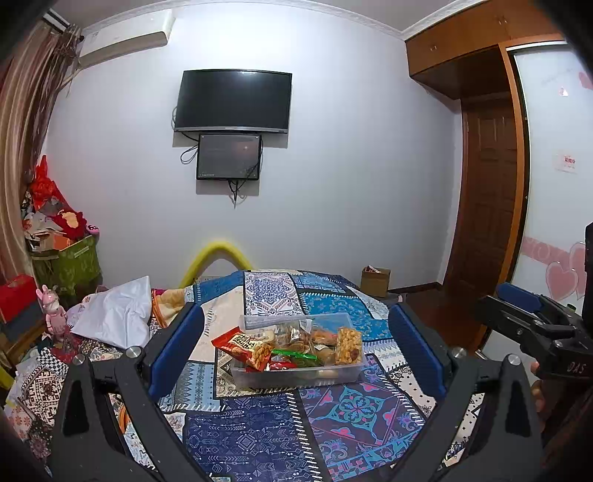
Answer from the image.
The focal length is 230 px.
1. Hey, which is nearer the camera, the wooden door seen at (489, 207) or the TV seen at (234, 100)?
TV
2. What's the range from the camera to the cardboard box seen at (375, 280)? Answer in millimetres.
1481
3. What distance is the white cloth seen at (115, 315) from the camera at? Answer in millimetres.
648
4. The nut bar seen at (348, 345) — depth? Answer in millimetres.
391
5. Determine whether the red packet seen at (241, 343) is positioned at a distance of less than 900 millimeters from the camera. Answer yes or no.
Yes.
